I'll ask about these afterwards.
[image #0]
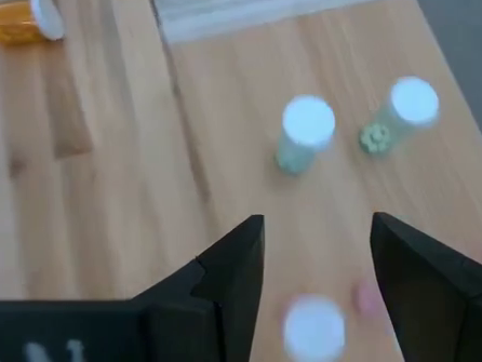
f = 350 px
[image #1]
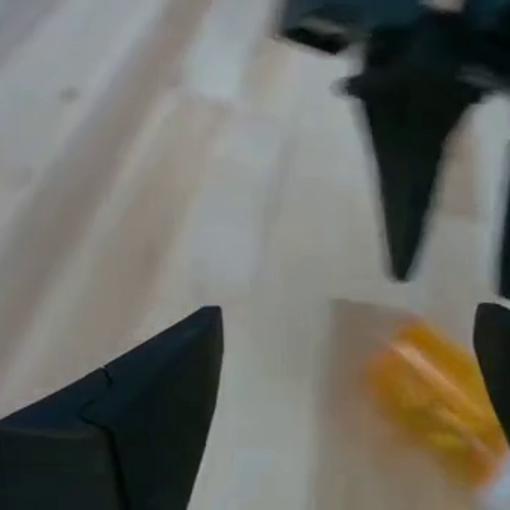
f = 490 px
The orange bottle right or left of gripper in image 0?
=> Left.
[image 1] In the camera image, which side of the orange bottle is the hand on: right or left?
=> Left.
